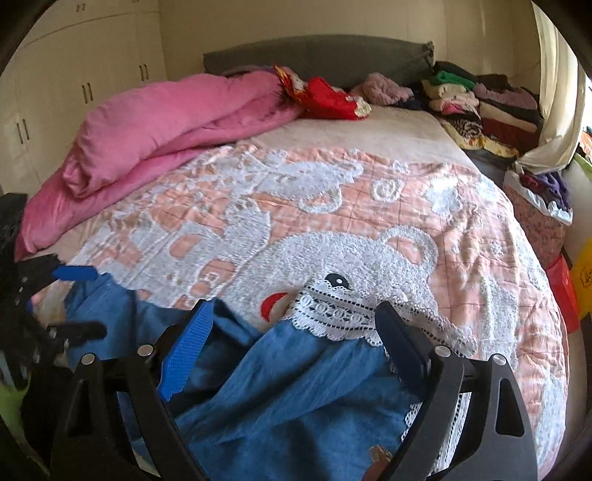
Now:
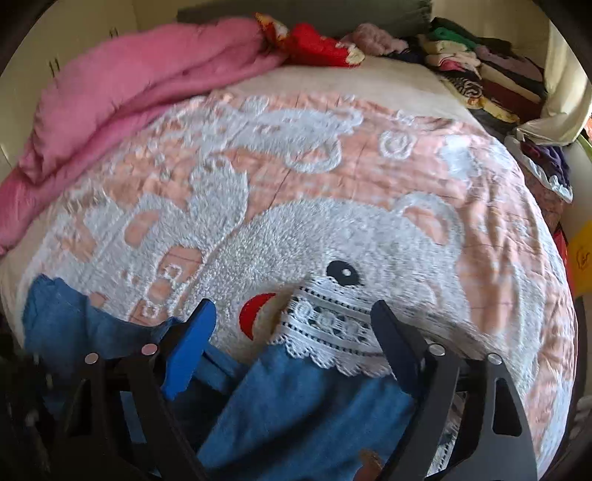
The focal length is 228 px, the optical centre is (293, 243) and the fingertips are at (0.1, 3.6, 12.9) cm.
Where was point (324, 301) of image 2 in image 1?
[321, 295]
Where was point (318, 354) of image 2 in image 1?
[314, 328]
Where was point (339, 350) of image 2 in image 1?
[330, 327]
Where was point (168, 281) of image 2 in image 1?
[207, 283]
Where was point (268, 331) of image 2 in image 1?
[280, 315]
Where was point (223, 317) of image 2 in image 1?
[249, 307]
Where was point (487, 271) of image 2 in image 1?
[456, 281]
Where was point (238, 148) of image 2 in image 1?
[262, 193]
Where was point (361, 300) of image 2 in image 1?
[347, 295]
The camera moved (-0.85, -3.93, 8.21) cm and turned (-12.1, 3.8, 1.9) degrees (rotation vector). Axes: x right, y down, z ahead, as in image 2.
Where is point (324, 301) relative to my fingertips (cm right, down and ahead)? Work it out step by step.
In image 1: (321, 295)
Lens distortion: small
Corrected for the turn = (321, 295) rotated by (12.1, -3.8, -1.9) degrees = (306, 245)
Parallax in y = 245 − 301 = -56 px
Pixels from centre = 245 − 243 = 2 px
Depth = (focal length × move down − pixels from centre × move ahead) / parallax = (228 × (-3.93) − 2 × 8.21) / (-56) = (-896.04 − 16.42) / (-56) = -912.46 / (-56) = 16.3 cm
Right of the camera ≈ 2.3 cm
Down from the camera ≈ 4.3 cm
Offset = (right, down, depth) − fingertips = (2.3, 4.3, 16.3) − (0.1, 3.6, 12.9) = (2.2, 0.7, 3.4) cm
Would closing now pinch that exact spot? no
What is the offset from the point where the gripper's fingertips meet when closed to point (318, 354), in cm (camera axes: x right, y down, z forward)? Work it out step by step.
In image 1: (314, 328)
Lens distortion: small
Corrected for the turn = (314, 328) rotated by (12.1, -3.8, -1.9) degrees = (300, 276)
Parallax in y = 276 − 354 = -78 px
Pixels from centre = 276 − 243 = 33 px
Depth = (focal length × move down − pixels from centre × move ahead) / parallax = (228 × (-3.93) − 33 × 8.21) / (-78) = (-896.04 − 270.93) / (-78) = -1166.97 / (-78) = 15.0 cm
Right of the camera ≈ 1.8 cm
Down from the camera ≈ 8.1 cm
Offset = (right, down, depth) − fingertips = (1.8, 8.1, 15.0) − (0.1, 3.6, 12.9) = (1.7, 4.5, 2.1) cm
Would closing now pinch that exact spot? no
